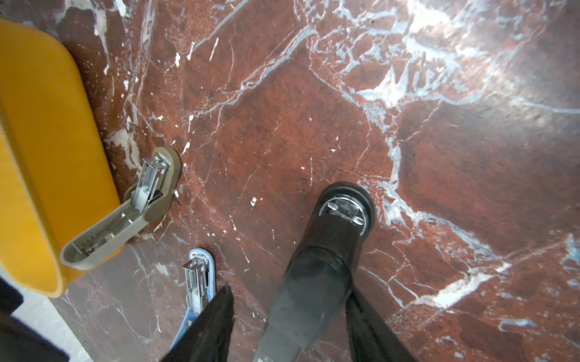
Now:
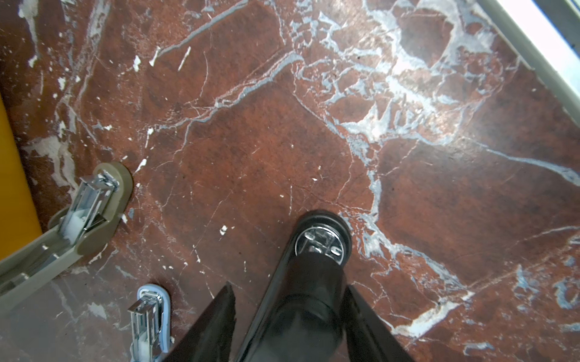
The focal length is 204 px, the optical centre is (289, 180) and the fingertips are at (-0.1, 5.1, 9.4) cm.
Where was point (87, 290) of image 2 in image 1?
[154, 252]
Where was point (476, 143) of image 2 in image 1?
[511, 97]
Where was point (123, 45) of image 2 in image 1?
[166, 45]
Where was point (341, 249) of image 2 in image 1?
[363, 219]
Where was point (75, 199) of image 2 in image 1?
[140, 178]
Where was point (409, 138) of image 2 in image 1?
[430, 100]
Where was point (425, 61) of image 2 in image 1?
[446, 12]
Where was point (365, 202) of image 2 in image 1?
[384, 170]
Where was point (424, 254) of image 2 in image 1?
[451, 222]
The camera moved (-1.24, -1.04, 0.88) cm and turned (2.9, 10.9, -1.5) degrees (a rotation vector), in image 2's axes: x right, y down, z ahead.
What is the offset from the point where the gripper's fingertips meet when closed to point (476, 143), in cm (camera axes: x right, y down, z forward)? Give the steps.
In image 1: (511, 97)
Lens distortion: small
Without the rotation = (511, 97) rotated by (-2.9, -10.9, 1.5) degrees = (439, 125)
Parallax in x = 439 - 476 = -37 px
Pixels from centre = 439 - 289 = 150 px
Depth = (focal length · move right - pixels from centre · move ahead) / parallax = (204 · (-1.24) - 150 · 0.88) / (-37) = (-252.96 - 132) / (-37) = -384.96 / (-37) = 10.4 cm
Right of the camera = (x - centre x) · depth / focal length = (476 - 289) · 10.4 / 204 = 9.5 cm
Down from the camera = (y - centre y) · depth / focal length = (143 - 180) · 10.4 / 204 = -1.9 cm
From the fingertips = (right, down, depth) - fingertips = (9.5, -1.9, 10.4) - (-0.1, 5.1, 9.4) = (9.6, -7.0, 1.0) cm
If I closed now, would that point be between the fingertips? no
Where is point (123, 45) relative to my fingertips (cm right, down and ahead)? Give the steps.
In image 1: (166, 45)
Lens distortion: small
Without the rotation = (166, 45) rotated by (-2.9, -10.9, 1.5) degrees = (115, 37)
Parallax in x = 115 - 123 = -8 px, too small to triangulate
Depth ≈ 13.3 cm
Right of the camera ≈ -10.9 cm
Down from the camera ≈ -8.3 cm
From the fingertips = (right, down, depth) - fingertips = (-10.9, -8.3, 13.3) - (-0.1, 5.1, 9.4) = (-10.8, -13.4, 3.9) cm
If I closed now, would that point be between the fingertips? no
